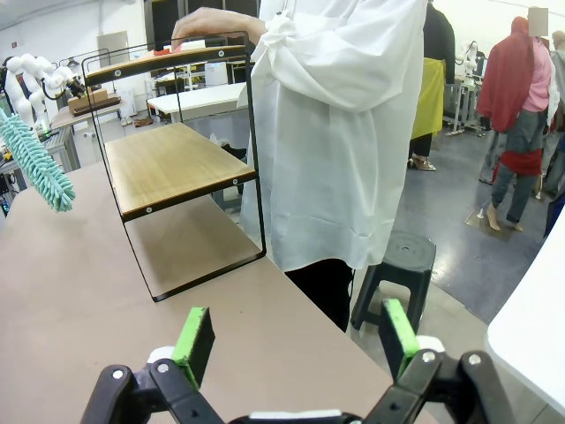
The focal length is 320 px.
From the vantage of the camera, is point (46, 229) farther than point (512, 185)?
No

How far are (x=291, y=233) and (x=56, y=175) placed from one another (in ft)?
1.77

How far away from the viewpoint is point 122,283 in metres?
0.50

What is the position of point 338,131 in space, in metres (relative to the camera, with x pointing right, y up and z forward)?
(0.090, 0.144, 0.494)

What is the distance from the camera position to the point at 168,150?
0.57 m

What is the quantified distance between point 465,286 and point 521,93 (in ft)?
4.08

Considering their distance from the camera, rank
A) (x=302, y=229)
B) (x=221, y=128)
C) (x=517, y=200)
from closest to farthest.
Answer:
(x=302, y=229), (x=517, y=200), (x=221, y=128)

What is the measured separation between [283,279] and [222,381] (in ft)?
0.66

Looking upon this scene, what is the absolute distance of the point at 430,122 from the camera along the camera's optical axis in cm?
238.1

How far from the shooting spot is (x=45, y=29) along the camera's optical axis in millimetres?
3960

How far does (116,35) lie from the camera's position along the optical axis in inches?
200.53

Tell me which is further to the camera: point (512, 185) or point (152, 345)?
point (512, 185)

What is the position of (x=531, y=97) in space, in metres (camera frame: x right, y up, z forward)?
(1.533, 0.758, 1.428)

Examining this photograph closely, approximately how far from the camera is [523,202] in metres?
1.79

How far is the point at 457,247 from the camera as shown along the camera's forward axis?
1837 mm

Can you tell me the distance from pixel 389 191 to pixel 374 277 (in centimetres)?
78.1

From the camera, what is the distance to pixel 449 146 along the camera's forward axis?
3.42 metres

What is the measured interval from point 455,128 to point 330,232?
4.03 metres

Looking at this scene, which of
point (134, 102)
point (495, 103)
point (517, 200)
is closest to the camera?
point (495, 103)

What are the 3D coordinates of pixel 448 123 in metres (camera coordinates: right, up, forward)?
(2.380, 1.399, 4.020)

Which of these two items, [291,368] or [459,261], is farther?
[459,261]

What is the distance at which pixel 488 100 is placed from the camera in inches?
65.04

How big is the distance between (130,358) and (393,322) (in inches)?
15.44
